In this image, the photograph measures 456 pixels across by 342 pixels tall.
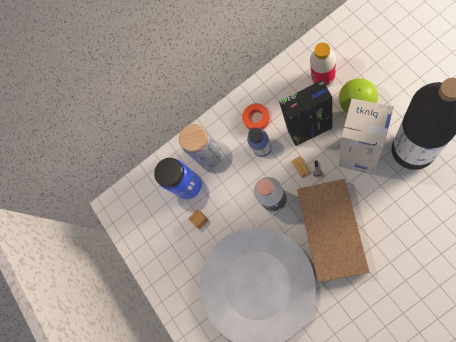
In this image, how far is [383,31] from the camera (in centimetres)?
99.2

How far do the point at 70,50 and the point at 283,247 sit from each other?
1.469 meters

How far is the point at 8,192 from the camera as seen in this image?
183.5 cm

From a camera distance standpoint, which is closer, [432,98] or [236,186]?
[432,98]

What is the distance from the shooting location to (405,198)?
89.9cm

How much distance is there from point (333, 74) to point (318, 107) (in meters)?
0.165

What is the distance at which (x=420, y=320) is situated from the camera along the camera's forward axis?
841mm

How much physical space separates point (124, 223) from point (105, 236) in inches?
10.03

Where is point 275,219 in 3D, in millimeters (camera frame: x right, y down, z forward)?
(101, 105, 948)

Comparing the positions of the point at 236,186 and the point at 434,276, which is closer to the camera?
the point at 434,276

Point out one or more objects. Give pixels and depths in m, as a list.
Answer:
- block (300,167): 0.951 m
- bottle (259,142): 0.908 m

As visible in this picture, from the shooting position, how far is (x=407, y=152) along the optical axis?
829 mm

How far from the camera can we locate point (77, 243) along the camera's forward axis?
1.066 metres

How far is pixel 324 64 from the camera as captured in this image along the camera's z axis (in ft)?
2.937

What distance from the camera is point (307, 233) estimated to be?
892 millimetres

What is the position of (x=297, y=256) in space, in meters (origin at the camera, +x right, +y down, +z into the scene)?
(0.142, 0.176, 0.905)

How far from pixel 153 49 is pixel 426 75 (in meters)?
1.194

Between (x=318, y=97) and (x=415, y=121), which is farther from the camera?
(x=318, y=97)
